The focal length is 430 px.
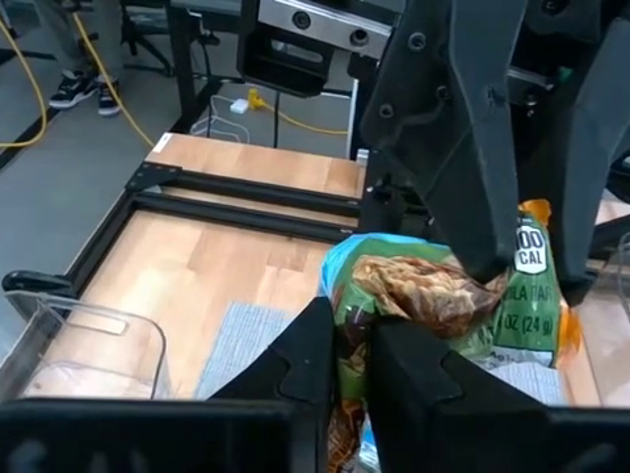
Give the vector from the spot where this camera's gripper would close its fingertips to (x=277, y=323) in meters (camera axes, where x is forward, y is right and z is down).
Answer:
(0.365, -0.047, 0.078)

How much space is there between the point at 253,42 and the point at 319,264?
15.77 inches

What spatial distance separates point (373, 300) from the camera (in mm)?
95

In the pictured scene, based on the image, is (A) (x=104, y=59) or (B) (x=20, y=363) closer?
(B) (x=20, y=363)

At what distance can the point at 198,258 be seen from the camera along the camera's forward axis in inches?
20.86

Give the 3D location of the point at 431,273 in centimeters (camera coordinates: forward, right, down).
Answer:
(10.0, 2.7, 0.9)

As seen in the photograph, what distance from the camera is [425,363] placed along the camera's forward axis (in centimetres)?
6.8

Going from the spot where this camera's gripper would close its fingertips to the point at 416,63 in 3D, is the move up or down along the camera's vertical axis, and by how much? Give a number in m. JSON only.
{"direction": "up", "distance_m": 0.072}

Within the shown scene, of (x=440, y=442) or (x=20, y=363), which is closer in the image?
(x=440, y=442)

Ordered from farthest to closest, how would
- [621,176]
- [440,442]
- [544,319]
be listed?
[621,176] > [544,319] > [440,442]

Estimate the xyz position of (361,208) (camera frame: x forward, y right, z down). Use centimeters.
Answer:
(57.5, 6.1, -3.8)

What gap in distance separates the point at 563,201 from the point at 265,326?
0.394 metres

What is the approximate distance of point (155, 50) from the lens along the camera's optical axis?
8.447 ft

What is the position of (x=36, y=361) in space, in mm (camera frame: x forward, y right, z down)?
(413, -285, 128)

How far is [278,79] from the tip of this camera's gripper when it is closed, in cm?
10.4

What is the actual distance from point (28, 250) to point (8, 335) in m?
1.458

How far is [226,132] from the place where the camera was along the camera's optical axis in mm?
2204

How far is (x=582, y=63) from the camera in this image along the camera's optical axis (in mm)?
130

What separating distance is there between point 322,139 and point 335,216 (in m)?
1.658

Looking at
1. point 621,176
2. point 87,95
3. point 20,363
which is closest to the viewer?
point 621,176

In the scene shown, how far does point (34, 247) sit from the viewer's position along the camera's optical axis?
1.630 meters

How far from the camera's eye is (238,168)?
2.132 feet

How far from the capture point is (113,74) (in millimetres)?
2398

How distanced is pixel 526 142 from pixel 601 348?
1.502 ft

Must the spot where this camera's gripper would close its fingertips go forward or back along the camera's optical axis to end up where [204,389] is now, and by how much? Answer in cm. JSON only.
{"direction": "forward", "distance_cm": 30.4}

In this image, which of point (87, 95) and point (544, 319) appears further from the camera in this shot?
point (87, 95)
